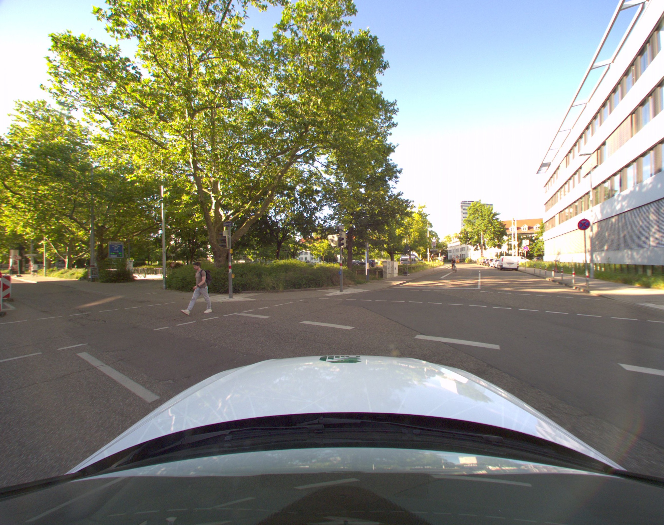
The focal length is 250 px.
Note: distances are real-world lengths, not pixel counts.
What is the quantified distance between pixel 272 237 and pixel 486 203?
71411mm

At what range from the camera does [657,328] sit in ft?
18.0

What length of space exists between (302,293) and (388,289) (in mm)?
4799

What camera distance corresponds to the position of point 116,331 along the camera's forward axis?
5.93m

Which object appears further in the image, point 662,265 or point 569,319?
point 662,265

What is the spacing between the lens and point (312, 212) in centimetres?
2360

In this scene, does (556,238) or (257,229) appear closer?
(257,229)

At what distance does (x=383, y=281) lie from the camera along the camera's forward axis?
1800 cm

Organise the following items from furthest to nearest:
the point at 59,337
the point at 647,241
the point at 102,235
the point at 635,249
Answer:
the point at 102,235 > the point at 635,249 > the point at 647,241 > the point at 59,337

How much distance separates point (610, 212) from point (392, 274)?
69.7ft

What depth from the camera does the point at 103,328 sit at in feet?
20.8

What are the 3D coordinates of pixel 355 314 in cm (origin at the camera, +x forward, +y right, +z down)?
(743, 56, 159)

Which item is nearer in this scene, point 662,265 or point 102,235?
point 662,265

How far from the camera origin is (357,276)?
21.0 m

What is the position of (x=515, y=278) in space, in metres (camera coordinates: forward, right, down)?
(19.75, 14.24, 1.32)

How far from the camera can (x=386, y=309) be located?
7.97 meters

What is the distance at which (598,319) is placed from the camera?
6.36 metres

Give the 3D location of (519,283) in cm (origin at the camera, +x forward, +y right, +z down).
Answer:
(1574, 1159, 139)

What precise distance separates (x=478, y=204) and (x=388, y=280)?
229 ft

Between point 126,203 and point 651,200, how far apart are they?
129 ft

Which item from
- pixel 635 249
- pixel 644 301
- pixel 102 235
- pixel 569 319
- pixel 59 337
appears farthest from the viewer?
pixel 102 235

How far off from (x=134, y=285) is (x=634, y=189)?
3861cm

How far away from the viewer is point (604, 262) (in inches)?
964
